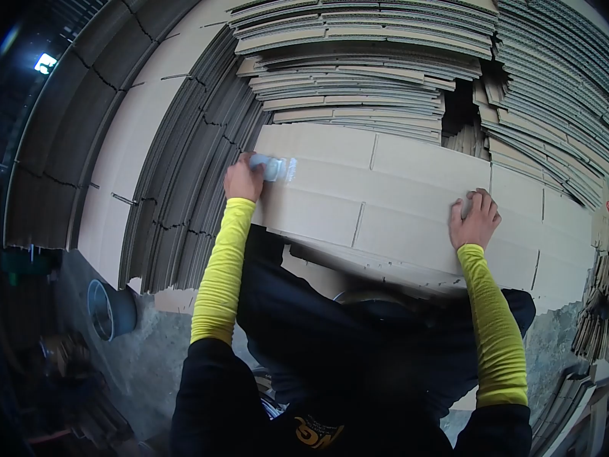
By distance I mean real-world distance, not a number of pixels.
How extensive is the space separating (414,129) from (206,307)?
651 mm

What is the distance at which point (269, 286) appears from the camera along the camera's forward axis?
0.46m

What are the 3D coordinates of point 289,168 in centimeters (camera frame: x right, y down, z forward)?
(-3.6, -14.0, 53.9)

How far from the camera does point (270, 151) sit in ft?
1.89

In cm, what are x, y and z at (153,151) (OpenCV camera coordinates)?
(-30.8, -15.5, 38.3)

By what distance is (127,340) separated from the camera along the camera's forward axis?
1.31 m

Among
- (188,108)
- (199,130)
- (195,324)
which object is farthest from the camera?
(199,130)

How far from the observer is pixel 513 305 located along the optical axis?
374 millimetres

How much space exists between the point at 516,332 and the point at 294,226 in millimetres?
483

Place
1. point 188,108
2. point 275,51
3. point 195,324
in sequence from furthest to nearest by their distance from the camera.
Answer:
point 188,108 → point 275,51 → point 195,324

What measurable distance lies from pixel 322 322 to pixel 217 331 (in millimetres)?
208

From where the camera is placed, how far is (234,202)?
0.45 m

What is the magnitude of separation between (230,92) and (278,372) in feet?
2.40

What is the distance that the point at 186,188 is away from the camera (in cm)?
55.1

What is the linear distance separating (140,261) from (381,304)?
23.11 inches

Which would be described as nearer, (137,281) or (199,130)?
(137,281)

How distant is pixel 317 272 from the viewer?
92.6 cm

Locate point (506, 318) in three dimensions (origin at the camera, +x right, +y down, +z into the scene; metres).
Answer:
(0.293, 0.131, 0.227)

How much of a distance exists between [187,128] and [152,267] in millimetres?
349

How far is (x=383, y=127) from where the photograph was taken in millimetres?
580

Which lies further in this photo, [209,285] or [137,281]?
[137,281]

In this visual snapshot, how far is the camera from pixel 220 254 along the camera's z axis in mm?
412
